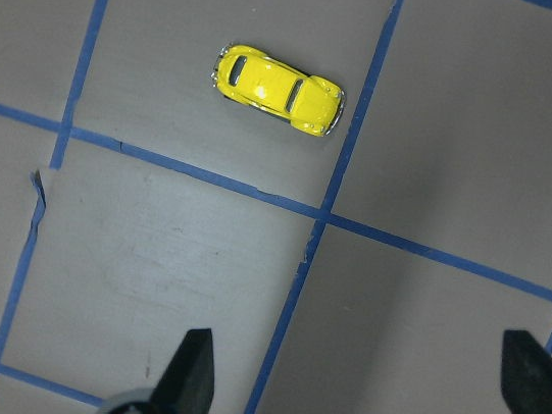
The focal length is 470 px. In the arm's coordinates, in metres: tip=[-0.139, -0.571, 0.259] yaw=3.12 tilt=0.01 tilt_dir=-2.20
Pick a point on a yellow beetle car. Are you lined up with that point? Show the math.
Yellow beetle car: pixel (254, 80)
Going straight down, the gripper lands at: (330, 205)
Offset right in the image: about -0.060 m
Offset up in the image: about 0.109 m
Image right, in the arm's axes = (cos(yaw), sin(yaw)) = (cos(3.12), sin(3.12)) = (-1.000, 0.022)
Image up, in the arm's axes = (-sin(yaw), cos(yaw)) = (-0.022, -1.000)
Move = offset right * image right + offset up * image up = -0.060 * (-1.000, 0.022) + 0.109 * (-0.022, -1.000) = (0.058, -0.110) m
Goal = tip + move = (-0.139, -0.571) + (0.058, -0.110) = (-0.081, -0.681) m
Distance to move = sqrt(0.058^2 + (-0.110)^2) = 0.124 m
Lined up (within 0.02 m)? 0.124 >= 0.02, so no
